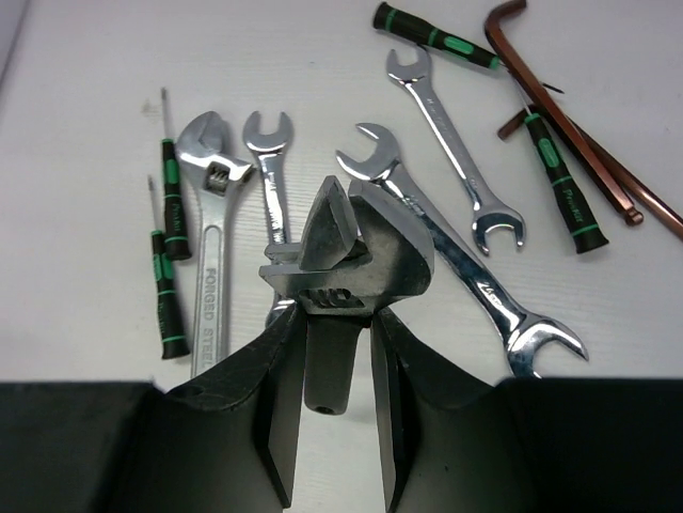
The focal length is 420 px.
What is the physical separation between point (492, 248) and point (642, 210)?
98mm

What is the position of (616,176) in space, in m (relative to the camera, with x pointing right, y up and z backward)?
(0.181, 0.050, -0.270)

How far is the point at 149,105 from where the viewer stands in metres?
0.345

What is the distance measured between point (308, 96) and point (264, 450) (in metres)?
0.297

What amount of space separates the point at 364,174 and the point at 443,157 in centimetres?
5.7

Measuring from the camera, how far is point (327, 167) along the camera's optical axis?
0.310 metres

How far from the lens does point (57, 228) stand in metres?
0.344

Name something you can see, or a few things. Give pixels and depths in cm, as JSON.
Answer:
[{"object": "silver adjustable wrench", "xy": [207, 267], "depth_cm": 31.3}]

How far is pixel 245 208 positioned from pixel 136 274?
0.101m

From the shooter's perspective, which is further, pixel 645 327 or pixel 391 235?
pixel 645 327

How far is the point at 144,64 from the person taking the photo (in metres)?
0.352

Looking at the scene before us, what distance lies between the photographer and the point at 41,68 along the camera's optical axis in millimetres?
370

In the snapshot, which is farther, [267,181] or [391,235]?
[267,181]

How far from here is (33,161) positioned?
357mm

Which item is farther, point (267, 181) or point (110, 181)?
point (110, 181)

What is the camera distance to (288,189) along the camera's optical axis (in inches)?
12.33

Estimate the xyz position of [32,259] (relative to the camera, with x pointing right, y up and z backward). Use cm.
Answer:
(-25.2, -0.4, -34.3)

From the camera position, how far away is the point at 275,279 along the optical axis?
0.120 m
